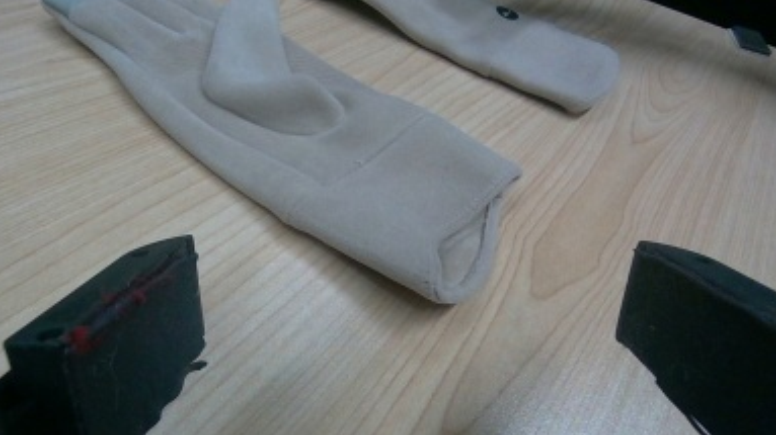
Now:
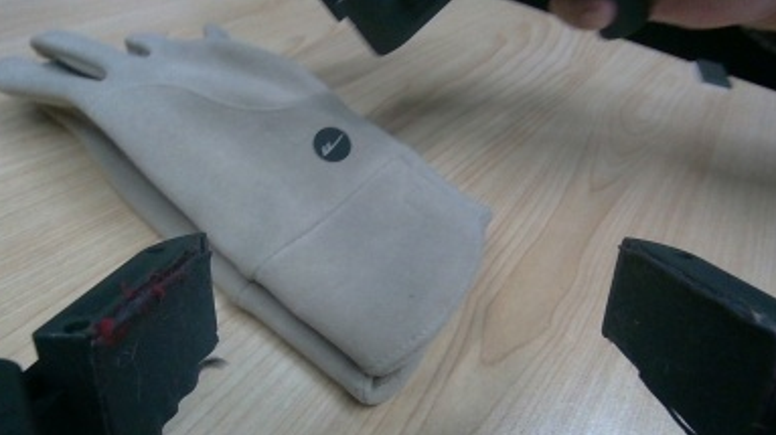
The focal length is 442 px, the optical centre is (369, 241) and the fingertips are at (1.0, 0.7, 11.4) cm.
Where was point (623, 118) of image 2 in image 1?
[661, 77]
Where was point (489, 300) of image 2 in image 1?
[536, 238]
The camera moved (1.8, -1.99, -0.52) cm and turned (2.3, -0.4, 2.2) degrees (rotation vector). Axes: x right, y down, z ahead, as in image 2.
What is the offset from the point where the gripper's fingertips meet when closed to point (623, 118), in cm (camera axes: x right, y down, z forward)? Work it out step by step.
In image 1: (661, 77)
Lens distortion: small
Corrected for the turn = (661, 77) rotated by (-2.3, 0.4, -2.2) degrees = (655, 85)
Parallax in y = 85 - 118 = -33 px
Pixels from centre = 85 - 241 = -156 px
Depth = (focal length * move down - pixels from centre * move ahead) / parallax = (442 * (-1.99) - (-156) * (-0.52)) / (-33) = (-879.58 - 81.12) / (-33) = -960.7 / (-33) = 29.1 cm
Right of the camera: about 16.9 cm
Down from the camera: about -8.2 cm
Offset = (right, down, depth) - fingertips = (16.9, -8.2, 29.1) - (1.0, 0.7, 11.4) = (15.9, -8.9, 17.7) cm
Would the fingertips close on that exact spot? no
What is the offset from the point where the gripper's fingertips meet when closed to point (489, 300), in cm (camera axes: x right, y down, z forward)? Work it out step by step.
In image 1: (536, 238)
Lens distortion: small
Corrected for the turn = (536, 238) rotated by (-2.3, 0.4, -2.2) degrees = (540, 249)
Parallax in x = 540 - 489 = 51 px
Pixels from centre = 540 - 369 = 171 px
Depth = (focal length * move right - pixels from centre * move ahead) / parallax = (442 * 1.8 - 171 * (-0.52)) / 51 = (795.6 - (-88.92)) / 51 = 884.52 / 51 = 17.3 cm
Right of the camera = (x - centre x) * depth / focal length = (489 - 369) * 17.3 / 442 = 4.7 cm
Down from the camera = (y - centre y) * depth / focal length = (300 - 241) * 17.3 / 442 = 2.3 cm
Offset = (right, down, depth) - fingertips = (4.7, 2.3, 17.3) - (1.0, 0.7, 11.4) = (3.7, 1.6, 5.9) cm
Would the fingertips close on that exact spot? no
